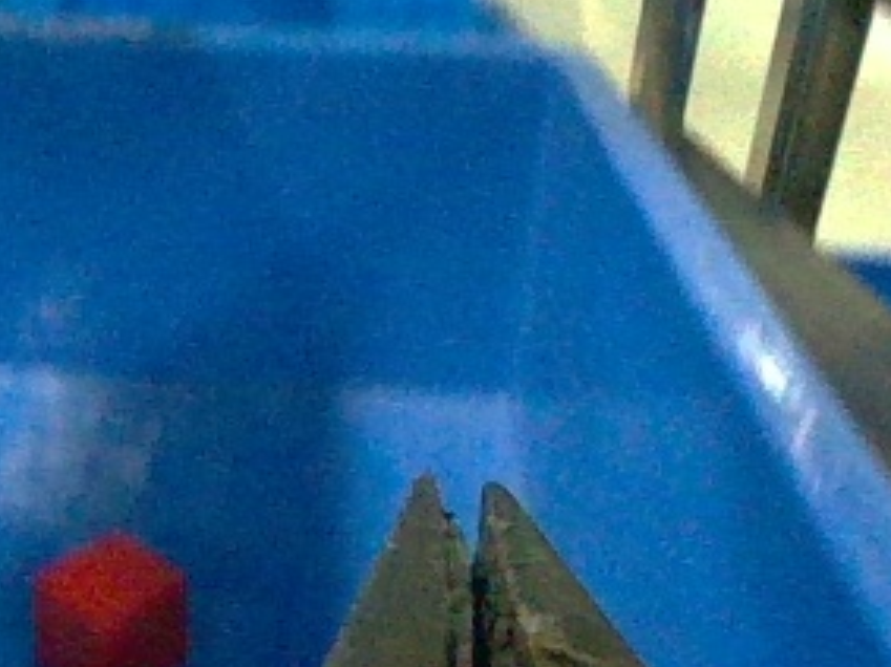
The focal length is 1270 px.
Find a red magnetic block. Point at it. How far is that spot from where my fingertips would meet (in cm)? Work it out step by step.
Where the fingertips would meet: pixel (455, 524), depth ~ 10.1 cm
Red magnetic block: pixel (111, 599), depth ~ 39.1 cm
Forward = object depth - fingertip depth = 39.1 - 10.1 = 29.0 cm
Right of the fingertips ~ -8.1 cm
Down from the fingertips ~ 8.9 cm
Straight-line distance = sqrt(forward**2 + right**2 + down**2) = sqrt(29.0**2 + (-8.1)**2 + 8.9**2) = 31.4 cm
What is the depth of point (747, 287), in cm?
29.5
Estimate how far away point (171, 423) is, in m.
0.567
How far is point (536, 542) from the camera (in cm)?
9.1
